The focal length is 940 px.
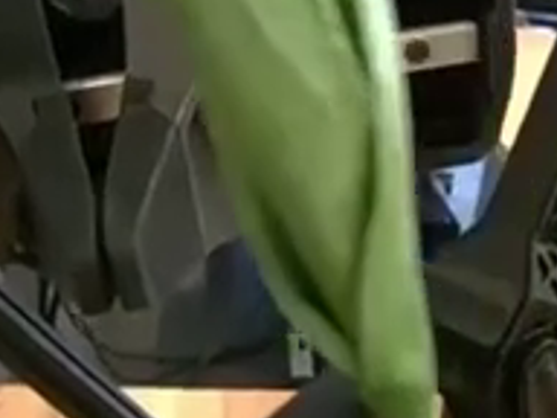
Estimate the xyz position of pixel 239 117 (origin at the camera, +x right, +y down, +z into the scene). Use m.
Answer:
(-0.003, -0.008, 0.088)

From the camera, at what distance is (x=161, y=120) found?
172mm

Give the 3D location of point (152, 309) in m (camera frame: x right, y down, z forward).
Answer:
(-0.018, 0.015, 0.146)

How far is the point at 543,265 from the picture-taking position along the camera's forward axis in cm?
46.5

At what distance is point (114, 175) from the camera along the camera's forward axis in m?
0.161

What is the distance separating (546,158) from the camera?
46.5 cm

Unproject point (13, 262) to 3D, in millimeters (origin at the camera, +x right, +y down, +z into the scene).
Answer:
(-53, 11, 205)

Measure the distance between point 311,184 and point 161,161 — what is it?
0.079 metres

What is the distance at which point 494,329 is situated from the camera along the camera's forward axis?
46.2 centimetres

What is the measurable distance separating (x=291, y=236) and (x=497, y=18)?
0.467 ft

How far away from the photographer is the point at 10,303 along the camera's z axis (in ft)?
1.455

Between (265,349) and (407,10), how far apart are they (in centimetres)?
195.4

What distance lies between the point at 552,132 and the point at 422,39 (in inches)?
10.62

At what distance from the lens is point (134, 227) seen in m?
0.151

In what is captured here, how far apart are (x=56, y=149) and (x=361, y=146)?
0.096 m

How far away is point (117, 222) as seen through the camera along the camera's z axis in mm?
152

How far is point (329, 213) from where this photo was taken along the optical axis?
8.9 centimetres
